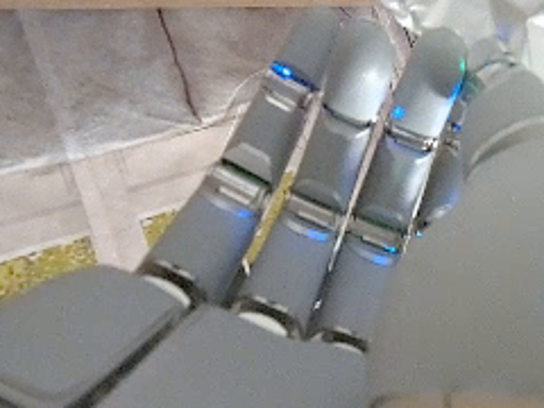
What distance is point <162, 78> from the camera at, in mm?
501 millimetres
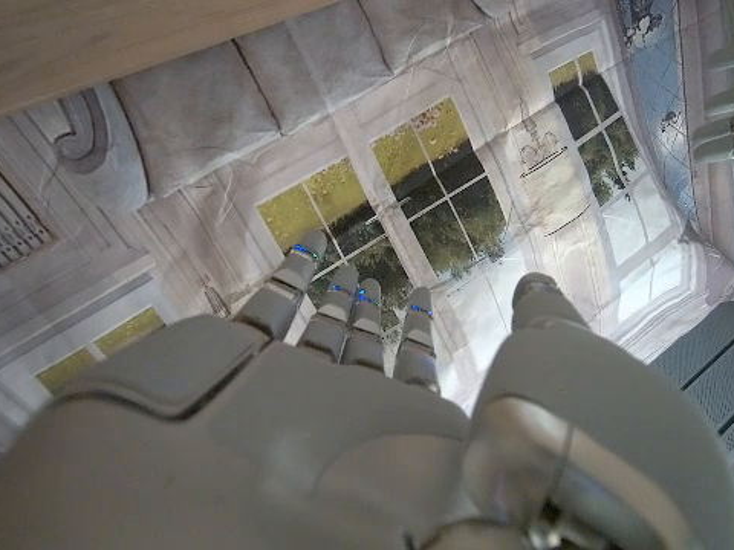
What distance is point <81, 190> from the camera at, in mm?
455 millimetres
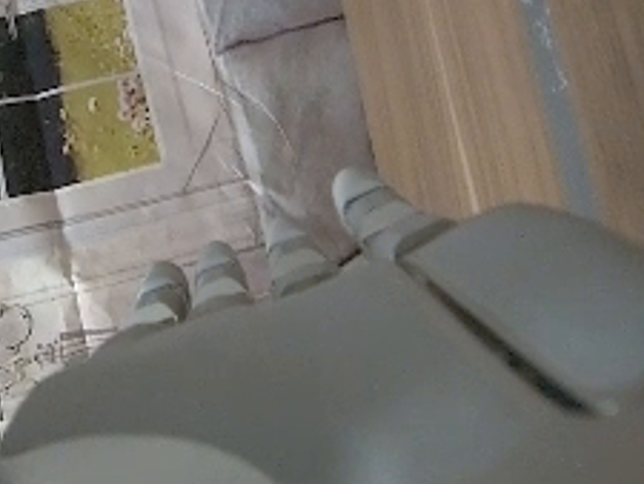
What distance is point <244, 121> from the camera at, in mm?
505 millimetres
